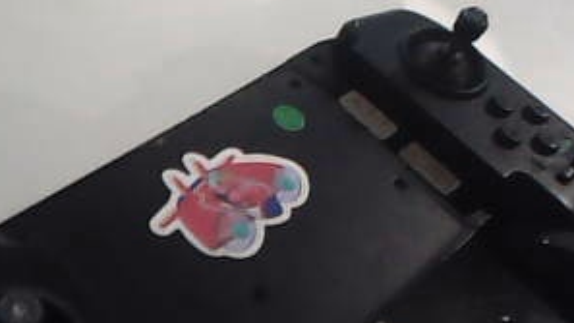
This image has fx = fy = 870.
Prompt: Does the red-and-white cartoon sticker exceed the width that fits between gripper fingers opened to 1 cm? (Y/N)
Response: Y.

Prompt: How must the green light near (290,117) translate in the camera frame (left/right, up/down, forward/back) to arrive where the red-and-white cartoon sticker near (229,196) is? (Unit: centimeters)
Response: 1.9 to the left, 2.4 down, 2.5 back

